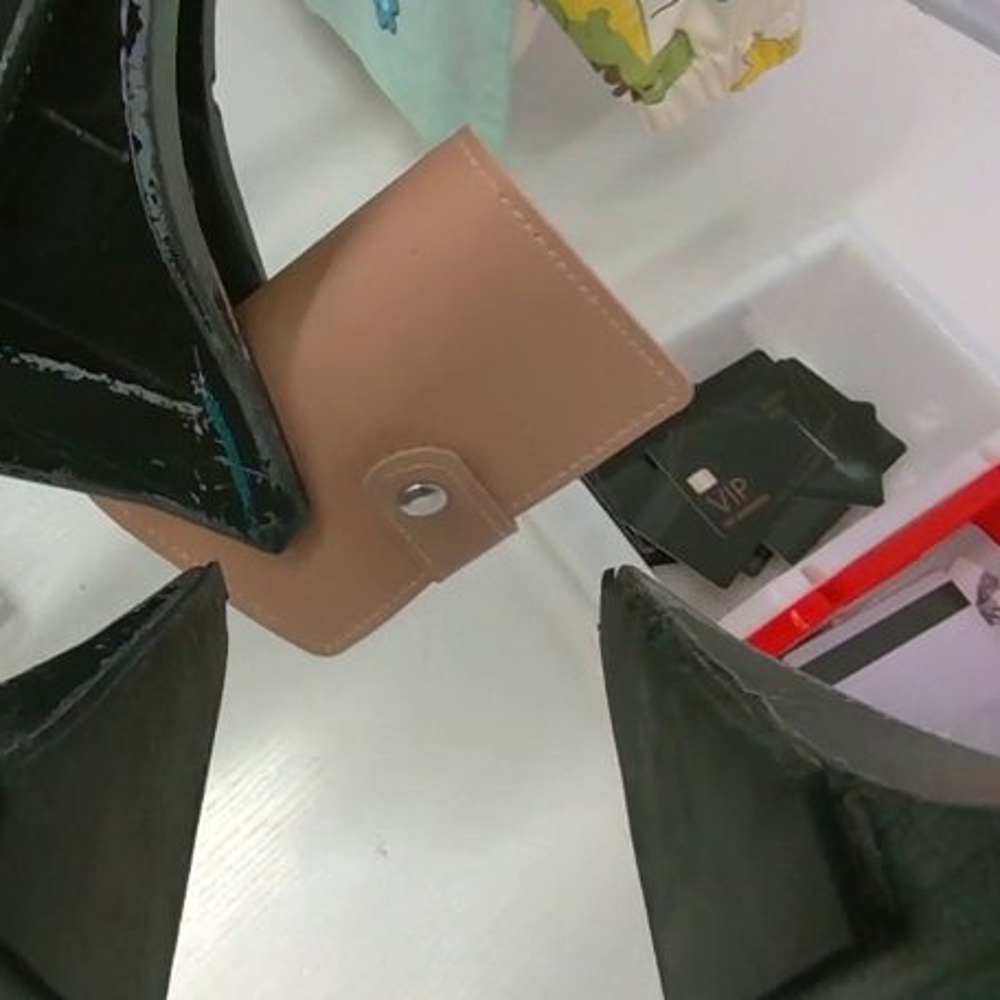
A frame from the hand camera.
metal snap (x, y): (424, 498)
